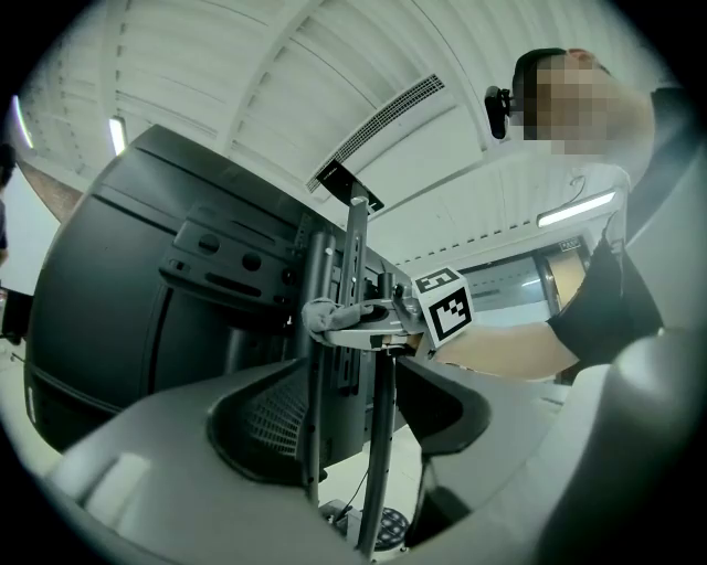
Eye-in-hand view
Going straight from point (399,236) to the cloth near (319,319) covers 2.63 m.
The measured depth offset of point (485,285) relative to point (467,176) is 1.35 m.
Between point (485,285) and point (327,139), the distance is 3.29 m.
